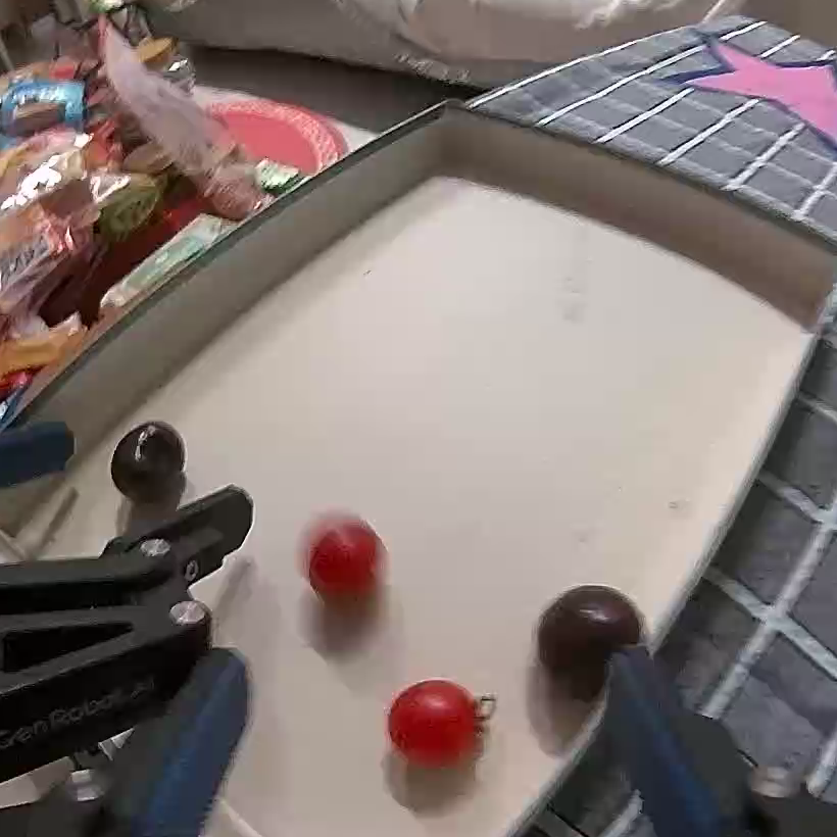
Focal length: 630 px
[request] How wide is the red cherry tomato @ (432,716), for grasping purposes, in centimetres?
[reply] 2.2
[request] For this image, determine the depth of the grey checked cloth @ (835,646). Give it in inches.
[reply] 6.1
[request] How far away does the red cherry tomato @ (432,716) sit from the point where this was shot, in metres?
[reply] 0.140
